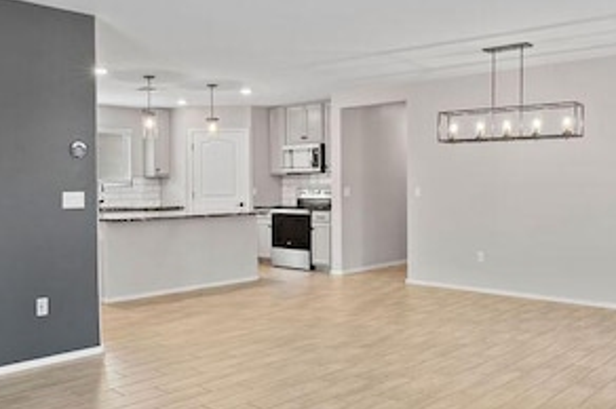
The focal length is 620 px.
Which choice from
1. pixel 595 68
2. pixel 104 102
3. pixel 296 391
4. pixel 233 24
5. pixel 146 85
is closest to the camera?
pixel 296 391

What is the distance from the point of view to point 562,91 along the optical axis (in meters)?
6.89

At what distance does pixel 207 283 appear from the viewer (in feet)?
26.0

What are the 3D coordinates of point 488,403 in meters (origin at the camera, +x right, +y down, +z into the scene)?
(1.05, 1.17, 3.75)

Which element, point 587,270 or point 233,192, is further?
point 233,192

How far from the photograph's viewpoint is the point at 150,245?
7.27 metres

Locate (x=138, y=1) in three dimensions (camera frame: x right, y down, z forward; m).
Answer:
(-1.21, -1.44, 4.33)

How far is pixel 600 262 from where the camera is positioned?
21.9 feet

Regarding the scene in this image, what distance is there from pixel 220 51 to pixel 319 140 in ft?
12.6

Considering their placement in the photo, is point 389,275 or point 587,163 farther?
point 389,275

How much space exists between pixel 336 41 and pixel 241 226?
11.0 feet

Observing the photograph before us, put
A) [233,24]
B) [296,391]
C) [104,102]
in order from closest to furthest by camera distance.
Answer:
[296,391], [233,24], [104,102]

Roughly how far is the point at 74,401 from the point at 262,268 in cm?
597

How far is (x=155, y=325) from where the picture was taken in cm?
577

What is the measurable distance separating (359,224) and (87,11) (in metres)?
5.57

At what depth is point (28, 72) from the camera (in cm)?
436

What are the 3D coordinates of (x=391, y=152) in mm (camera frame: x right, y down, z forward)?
(1273, -806, 9842)

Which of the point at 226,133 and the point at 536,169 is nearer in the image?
the point at 536,169

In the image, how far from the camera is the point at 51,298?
4.51 metres

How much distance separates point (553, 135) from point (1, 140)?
182 inches

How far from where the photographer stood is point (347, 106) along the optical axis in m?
8.82

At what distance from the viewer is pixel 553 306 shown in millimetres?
6678

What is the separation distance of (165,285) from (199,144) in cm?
351
